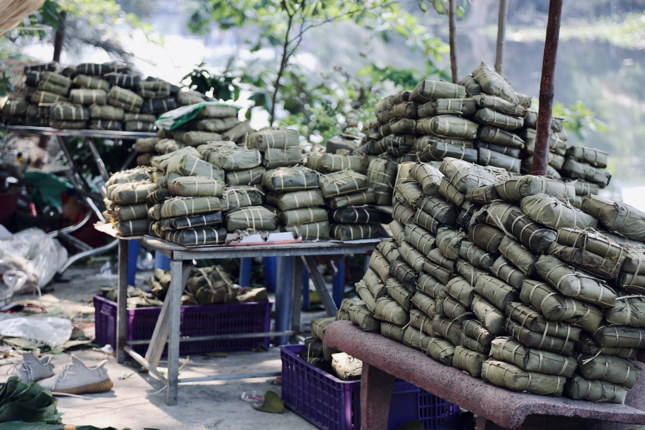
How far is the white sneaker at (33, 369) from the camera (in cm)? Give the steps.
Edges: (6, 373), (53, 371)
Real size across the view ≈ 32.6 cm
Size in the image = √((53 - 6)² + (373 - 371)²) = 47 px
Focal length ≈ 670 px
Depth = focal length × real size / size in the image = 670 × 32.6 / 47 = 464.7 cm
